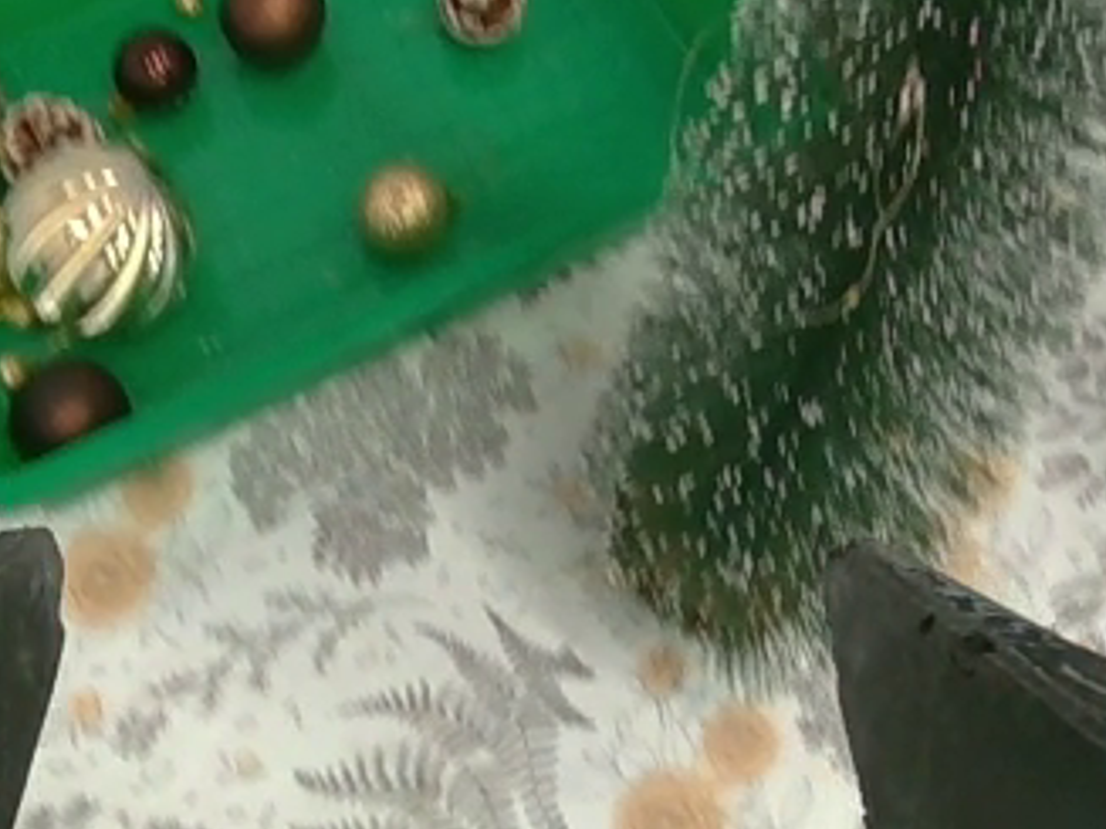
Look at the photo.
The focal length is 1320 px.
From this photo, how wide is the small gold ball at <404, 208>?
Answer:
roughly 1.5 inches
